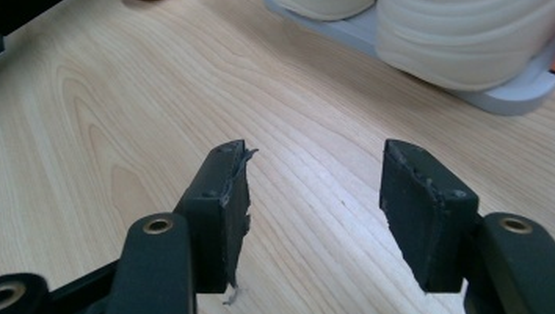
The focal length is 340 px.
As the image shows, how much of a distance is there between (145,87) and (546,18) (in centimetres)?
27.7

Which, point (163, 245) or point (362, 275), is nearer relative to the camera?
point (163, 245)

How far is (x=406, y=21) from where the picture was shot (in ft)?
0.543

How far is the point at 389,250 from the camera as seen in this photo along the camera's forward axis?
0.545ft

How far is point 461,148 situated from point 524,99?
0.131 ft

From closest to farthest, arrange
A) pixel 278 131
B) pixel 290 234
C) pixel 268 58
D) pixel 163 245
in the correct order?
pixel 163 245 < pixel 290 234 < pixel 278 131 < pixel 268 58

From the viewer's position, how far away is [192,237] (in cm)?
7.3

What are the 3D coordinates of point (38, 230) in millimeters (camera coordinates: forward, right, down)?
(240, -165, 50)

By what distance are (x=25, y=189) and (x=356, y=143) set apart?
0.822 ft

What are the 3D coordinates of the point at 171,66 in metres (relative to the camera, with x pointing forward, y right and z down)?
(0.297, -0.092, -0.079)

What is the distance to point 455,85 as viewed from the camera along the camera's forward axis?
0.177 metres

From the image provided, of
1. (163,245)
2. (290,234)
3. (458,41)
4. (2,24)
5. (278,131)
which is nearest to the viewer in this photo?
(163,245)

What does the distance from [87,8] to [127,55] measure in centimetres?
14.2

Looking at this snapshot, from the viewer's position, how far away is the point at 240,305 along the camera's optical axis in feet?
0.569

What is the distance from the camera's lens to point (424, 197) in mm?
76

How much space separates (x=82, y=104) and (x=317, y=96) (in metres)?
0.213

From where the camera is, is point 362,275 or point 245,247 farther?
point 245,247

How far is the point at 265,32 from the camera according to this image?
286mm

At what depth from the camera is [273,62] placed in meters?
0.263

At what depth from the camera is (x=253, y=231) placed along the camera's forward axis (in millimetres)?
193

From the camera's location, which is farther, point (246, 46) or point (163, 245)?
point (246, 46)

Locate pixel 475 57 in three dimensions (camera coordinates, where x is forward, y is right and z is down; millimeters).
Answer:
(162, 97, -49)

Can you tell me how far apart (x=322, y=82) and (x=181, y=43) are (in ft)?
0.494
